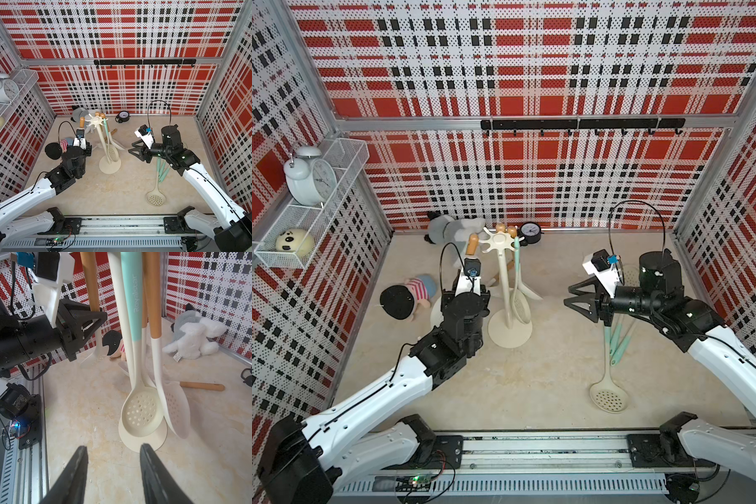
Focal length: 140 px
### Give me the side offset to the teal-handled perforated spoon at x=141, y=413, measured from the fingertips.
For the teal-handled perforated spoon at x=141, y=413: 6.2 centimetres right.

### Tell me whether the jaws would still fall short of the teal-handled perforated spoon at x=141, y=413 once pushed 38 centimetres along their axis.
No

